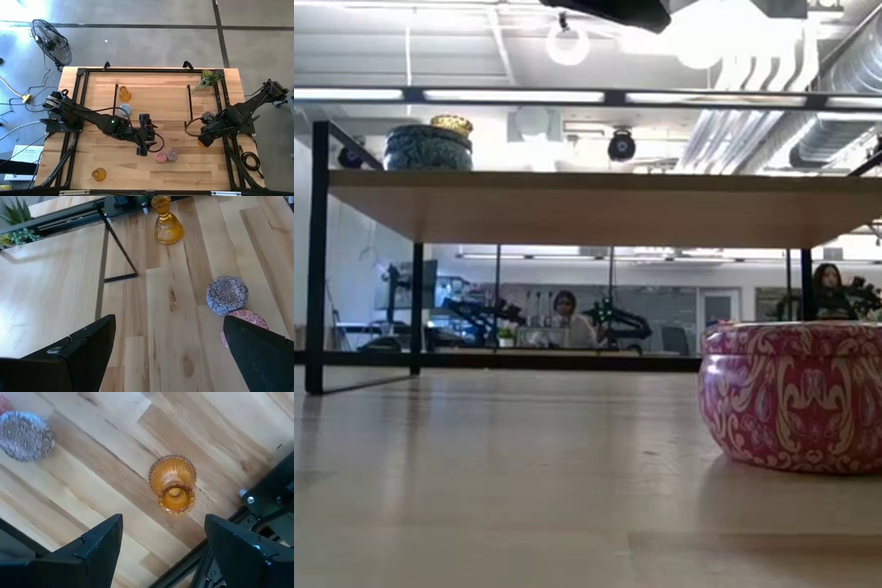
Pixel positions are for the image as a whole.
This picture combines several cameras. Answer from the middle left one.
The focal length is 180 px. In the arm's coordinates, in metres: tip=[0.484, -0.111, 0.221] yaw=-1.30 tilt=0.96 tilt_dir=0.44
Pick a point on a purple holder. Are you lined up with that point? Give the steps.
Purple holder: pixel (227, 294)
Where the gripper would land if lowered straight down: (190, 378)
Error right in the image: about 0.073 m
Error up in the image: about 0.109 m
Image right, in the arm's axes = (cos(yaw), sin(yaw)) = (cos(-1.30), sin(-1.30)) = (0.267, -0.964)
Image up, in the arm's axes = (-sin(yaw), cos(yaw)) = (0.964, 0.267)
Move = error right * image right + error up * image up = 0.073 * (0.267, -0.964) + 0.109 * (0.964, 0.267) = (0.125, -0.041) m
Target = tip + move = (0.484, -0.111) + (0.125, -0.041) = (0.609, -0.152) m
Distance to move = sqrt(0.125^2 + (-0.041)^2) = 0.132 m
Lined up (within 0.02 m)? 0.132 >= 0.02, so no
